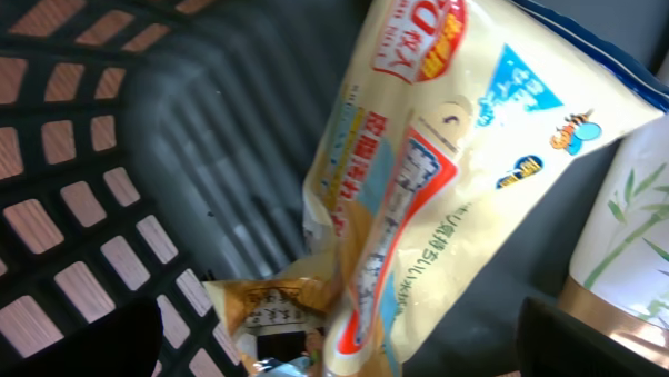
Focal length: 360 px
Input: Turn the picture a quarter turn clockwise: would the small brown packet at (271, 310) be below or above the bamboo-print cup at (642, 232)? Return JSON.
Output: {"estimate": "above"}
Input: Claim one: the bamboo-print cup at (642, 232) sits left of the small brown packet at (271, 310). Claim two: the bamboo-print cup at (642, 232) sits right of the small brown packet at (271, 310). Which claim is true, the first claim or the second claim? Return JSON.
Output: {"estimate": "the second claim"}
